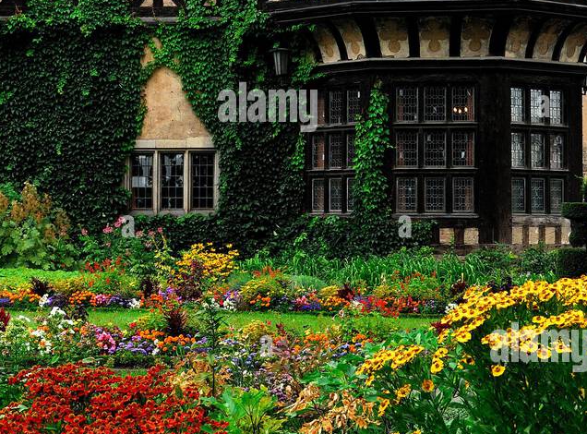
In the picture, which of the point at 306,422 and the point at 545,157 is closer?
the point at 306,422

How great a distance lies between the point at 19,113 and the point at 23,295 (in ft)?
20.2

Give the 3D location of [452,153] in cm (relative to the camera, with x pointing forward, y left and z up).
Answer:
(1685, -239, 95)

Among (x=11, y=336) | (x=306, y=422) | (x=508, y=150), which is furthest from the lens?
(x=508, y=150)

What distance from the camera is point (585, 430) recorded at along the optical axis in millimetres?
5001

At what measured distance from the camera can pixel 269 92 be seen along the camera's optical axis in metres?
18.3

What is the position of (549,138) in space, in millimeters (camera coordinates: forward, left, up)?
(17461, -3976, 1215)

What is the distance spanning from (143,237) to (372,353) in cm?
1191

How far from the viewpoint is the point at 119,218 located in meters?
18.7

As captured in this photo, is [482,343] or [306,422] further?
[306,422]

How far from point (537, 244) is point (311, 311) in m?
5.06

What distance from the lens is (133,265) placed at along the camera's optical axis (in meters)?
16.3

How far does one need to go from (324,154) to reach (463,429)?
12643 mm

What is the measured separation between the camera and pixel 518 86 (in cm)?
1706

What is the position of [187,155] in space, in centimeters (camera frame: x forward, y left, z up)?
(1887, 179, 104)

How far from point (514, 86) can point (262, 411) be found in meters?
11.6

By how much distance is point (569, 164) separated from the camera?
58.0 feet

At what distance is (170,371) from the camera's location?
321 inches

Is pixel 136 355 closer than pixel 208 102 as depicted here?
Yes

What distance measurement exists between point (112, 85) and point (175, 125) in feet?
4.14

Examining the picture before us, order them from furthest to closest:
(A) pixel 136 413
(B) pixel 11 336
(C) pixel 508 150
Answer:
(C) pixel 508 150
(B) pixel 11 336
(A) pixel 136 413

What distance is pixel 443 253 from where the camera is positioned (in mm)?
16585

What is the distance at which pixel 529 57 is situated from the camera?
1700 centimetres
